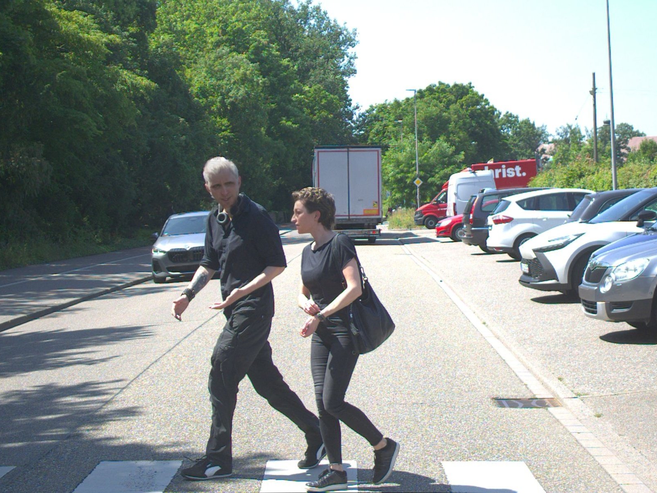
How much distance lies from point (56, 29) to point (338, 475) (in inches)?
1623

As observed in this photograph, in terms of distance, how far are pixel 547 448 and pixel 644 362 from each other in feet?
14.2

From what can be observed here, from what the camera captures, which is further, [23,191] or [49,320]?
[23,191]

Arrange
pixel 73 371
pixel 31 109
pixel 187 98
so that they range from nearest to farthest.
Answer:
pixel 73 371
pixel 31 109
pixel 187 98

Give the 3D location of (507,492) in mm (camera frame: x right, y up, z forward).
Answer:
(975, -1330, 7659)

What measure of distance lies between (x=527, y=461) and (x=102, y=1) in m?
51.2

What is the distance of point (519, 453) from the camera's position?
886 centimetres

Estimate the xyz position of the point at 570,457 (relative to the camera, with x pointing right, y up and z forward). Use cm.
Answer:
(151, -131, 875)

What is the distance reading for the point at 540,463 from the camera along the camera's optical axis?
8.57 metres

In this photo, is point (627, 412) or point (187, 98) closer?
point (627, 412)

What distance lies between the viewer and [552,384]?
1231cm

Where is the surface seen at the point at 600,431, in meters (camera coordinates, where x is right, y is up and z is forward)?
(1.89, -1.27, 9.74)

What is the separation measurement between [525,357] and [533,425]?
448 cm

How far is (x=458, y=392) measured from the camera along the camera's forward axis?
463 inches

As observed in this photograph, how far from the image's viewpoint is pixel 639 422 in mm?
9906

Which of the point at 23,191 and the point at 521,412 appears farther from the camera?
the point at 23,191

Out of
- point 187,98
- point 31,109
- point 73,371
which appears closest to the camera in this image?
point 73,371

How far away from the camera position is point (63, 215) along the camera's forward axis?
48.4m

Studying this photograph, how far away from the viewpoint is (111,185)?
5500 cm

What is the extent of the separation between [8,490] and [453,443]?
2.96m

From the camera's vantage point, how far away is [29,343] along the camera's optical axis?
17.7 metres

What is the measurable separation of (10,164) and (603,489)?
116 feet

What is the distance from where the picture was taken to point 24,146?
43.0 meters
